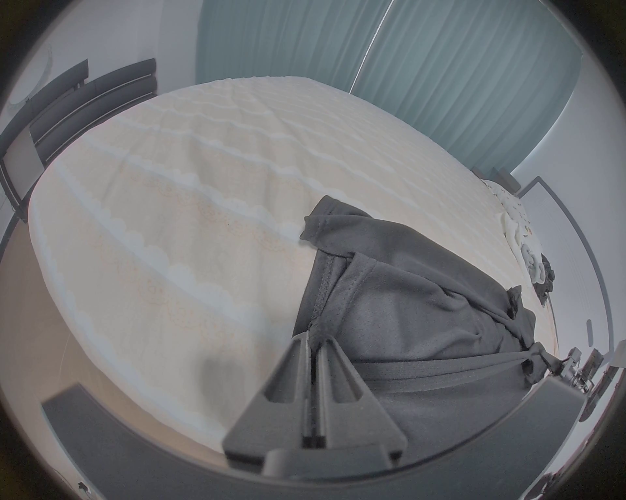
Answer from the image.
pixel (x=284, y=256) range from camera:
133 mm
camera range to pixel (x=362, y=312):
119 mm
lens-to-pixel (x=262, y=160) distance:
187 mm
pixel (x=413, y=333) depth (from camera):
121 mm
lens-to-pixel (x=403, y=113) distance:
1047 mm
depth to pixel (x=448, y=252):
172 mm
